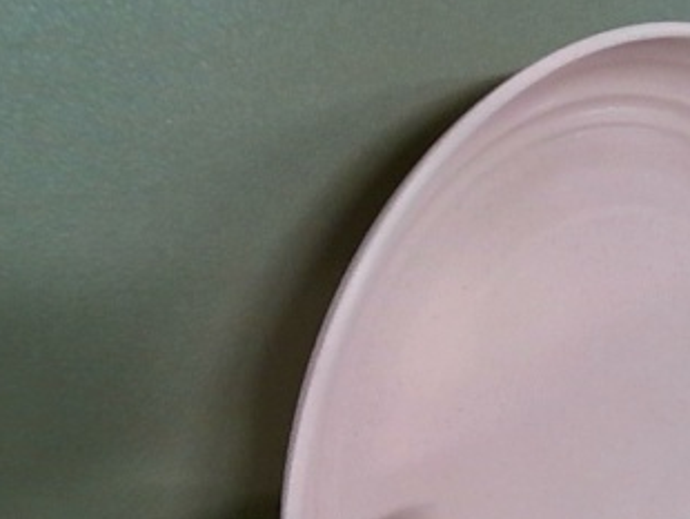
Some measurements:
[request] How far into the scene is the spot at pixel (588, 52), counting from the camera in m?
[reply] 0.165 meters
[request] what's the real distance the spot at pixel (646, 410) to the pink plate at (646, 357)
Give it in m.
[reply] 0.013 meters
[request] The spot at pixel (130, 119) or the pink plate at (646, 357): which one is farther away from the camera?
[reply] The pink plate at (646, 357)
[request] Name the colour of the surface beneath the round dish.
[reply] Greyish green
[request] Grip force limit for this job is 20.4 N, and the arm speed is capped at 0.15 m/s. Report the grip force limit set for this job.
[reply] The grip force limit is 20.4 N.
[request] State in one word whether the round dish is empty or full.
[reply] Empty
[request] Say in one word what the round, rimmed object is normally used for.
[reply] Serving
